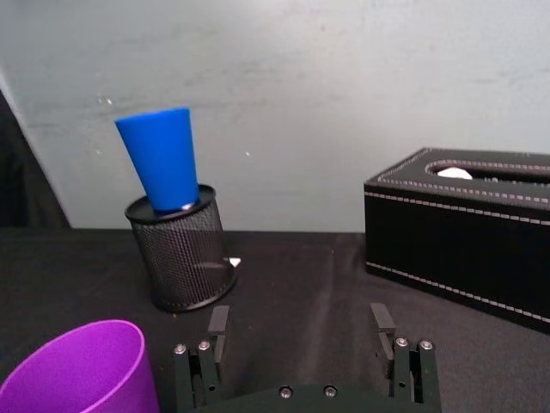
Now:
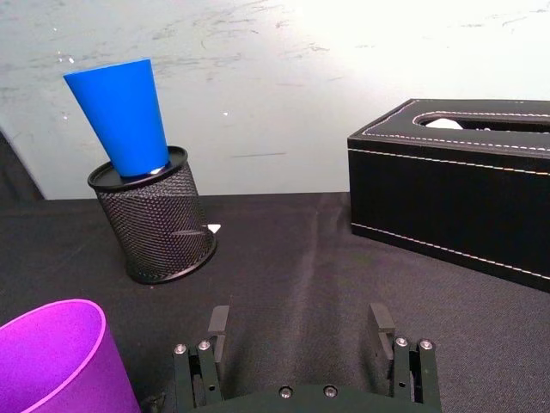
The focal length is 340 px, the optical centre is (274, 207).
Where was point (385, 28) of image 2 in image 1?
[400, 81]
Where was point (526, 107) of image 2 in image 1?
[532, 159]
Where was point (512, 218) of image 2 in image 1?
[520, 263]
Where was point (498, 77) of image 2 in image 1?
[510, 127]
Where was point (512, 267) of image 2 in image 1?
[522, 311]
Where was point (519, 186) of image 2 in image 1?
[524, 233]
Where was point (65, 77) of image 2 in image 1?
[116, 123]
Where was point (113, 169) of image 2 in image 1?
[148, 203]
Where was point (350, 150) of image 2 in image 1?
[366, 194]
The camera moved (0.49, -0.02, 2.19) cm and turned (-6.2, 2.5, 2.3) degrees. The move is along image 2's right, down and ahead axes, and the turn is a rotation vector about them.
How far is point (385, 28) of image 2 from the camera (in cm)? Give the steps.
Match in image 1: (400, 81)
Lens distortion: small
Without the rotation = (400, 81) rotated by (6.2, -2.5, -2.3) degrees = (383, 35)
Parallax in y = 35 − 28 = 7 px, too small to triangulate
Depth by eye ≈ 52.3 cm
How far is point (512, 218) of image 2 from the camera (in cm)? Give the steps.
Match in image 1: (520, 263)
Lens distortion: small
Without the rotation = (520, 263) rotated by (6.2, -2.5, -2.3) degrees = (497, 215)
Parallax in x = 497 − 512 = -15 px
Pixels from centre = 497 − 274 = 223 px
Depth = (focal length × move right − pixels from centre × move ahead) / parallax = (340 × 0.49 − 223 × 2.19) / (-15) = (166.6 − 488.37) / (-15) = -321.77 / (-15) = 21.5 cm
